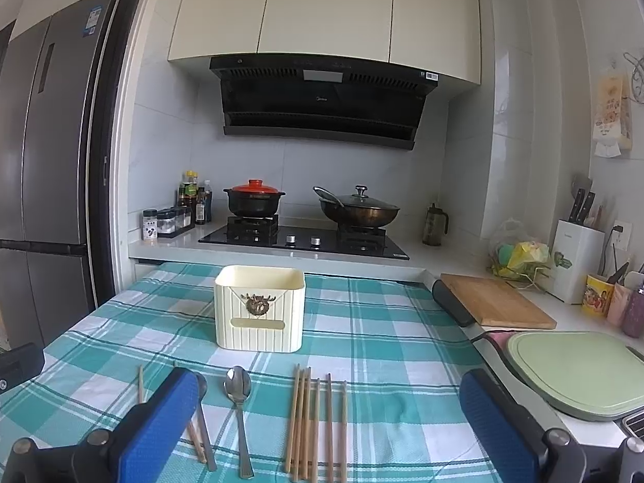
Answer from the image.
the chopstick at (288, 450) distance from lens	0.341 m
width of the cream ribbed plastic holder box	0.155 m
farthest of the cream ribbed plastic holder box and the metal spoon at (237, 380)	the cream ribbed plastic holder box
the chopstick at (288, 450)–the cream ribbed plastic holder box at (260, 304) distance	0.256 m
